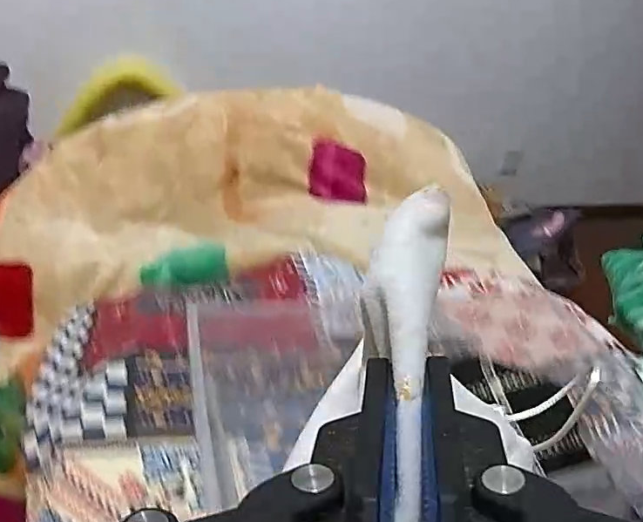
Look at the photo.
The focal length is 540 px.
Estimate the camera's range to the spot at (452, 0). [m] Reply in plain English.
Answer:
Depth: 1.44 m.
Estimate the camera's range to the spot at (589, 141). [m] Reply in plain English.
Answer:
Depth: 1.84 m.
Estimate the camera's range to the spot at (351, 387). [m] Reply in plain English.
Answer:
Depth: 0.12 m.
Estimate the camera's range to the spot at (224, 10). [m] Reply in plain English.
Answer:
Depth: 1.33 m.
